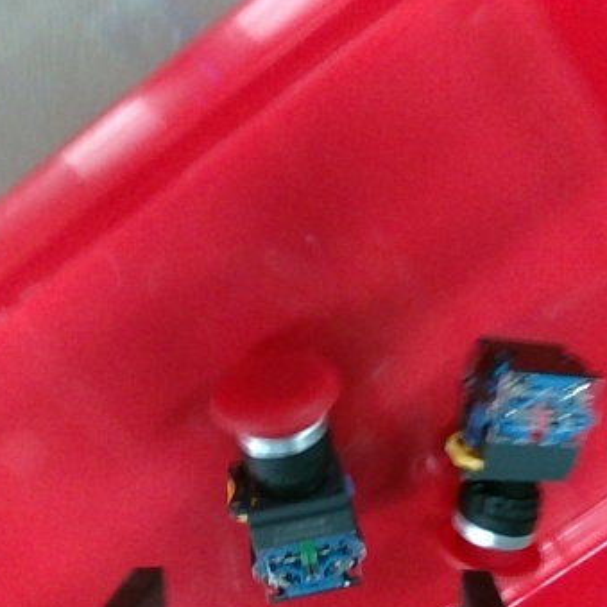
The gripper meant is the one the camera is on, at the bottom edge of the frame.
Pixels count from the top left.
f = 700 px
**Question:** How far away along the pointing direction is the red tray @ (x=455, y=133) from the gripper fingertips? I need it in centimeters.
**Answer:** 5.2cm

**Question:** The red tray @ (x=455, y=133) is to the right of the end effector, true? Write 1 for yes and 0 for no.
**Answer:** 1

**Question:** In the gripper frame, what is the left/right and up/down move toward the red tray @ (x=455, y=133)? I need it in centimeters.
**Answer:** right by 4.0cm, up by 11.9cm

